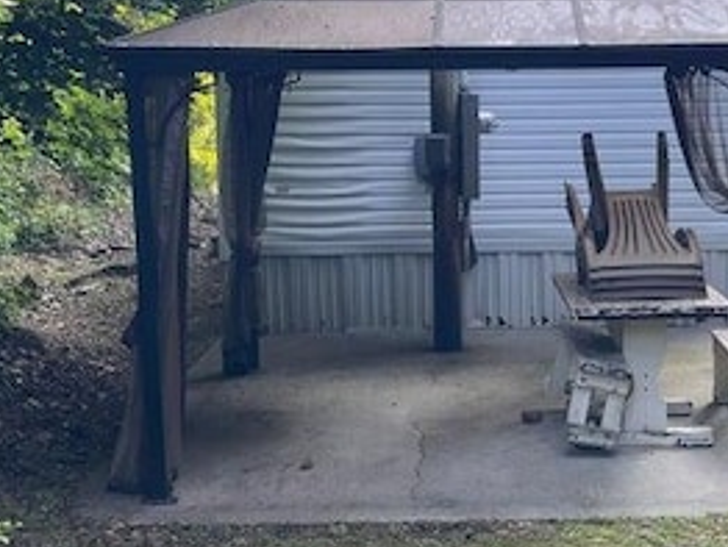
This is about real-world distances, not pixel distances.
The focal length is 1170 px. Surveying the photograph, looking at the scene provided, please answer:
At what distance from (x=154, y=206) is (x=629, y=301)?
8.39ft

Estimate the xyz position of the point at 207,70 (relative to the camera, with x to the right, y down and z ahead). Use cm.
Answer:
(-72, -96, 559)

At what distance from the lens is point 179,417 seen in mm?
6076

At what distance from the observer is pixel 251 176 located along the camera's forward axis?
734 cm

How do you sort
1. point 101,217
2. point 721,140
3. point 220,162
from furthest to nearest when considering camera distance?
1. point 101,217
2. point 220,162
3. point 721,140

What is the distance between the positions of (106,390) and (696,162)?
154 inches

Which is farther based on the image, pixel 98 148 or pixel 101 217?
pixel 101 217

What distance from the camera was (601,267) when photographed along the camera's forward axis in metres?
6.45

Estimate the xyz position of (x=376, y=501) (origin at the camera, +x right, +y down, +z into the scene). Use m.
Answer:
(0.07, 1.10, 5.72)

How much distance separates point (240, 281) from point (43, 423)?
1.61 metres

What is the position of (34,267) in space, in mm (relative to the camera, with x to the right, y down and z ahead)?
(-3074, -65, 11550)

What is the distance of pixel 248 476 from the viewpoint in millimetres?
6144

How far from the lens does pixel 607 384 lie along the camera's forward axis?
6364 millimetres

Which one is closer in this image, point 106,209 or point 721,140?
point 721,140

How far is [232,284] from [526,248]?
8.07 feet

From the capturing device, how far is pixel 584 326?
700cm

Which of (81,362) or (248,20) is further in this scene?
(81,362)

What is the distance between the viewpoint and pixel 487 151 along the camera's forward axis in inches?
355

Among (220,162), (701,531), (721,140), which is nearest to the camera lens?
(701,531)

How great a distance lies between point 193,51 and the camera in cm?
543

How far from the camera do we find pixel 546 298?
9233 mm

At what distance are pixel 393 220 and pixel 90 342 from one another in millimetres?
2378

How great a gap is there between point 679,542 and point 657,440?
4.59 feet
